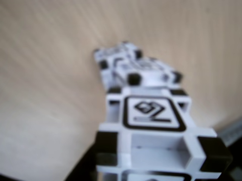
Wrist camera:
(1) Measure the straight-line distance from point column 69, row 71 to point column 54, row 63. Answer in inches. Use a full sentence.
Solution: The 3D distance between point column 69, row 71 and point column 54, row 63 comes to 1.2 in.
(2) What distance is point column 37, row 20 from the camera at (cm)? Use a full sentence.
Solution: Point column 37, row 20 is at a depth of 14.7 cm.
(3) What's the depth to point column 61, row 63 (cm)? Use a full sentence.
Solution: The depth of point column 61, row 63 is 17.0 cm.
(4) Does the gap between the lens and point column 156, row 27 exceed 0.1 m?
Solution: Yep
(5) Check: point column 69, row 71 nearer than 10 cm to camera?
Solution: Nope
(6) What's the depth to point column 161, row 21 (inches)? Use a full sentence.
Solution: Point column 161, row 21 appears at a camera distance of 5.4 in.
